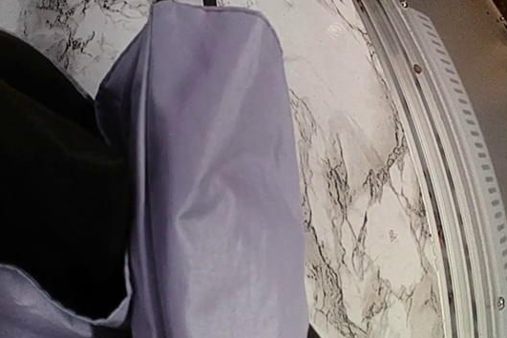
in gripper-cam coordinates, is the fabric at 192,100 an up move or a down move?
up
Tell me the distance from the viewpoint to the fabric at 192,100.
5.6 cm
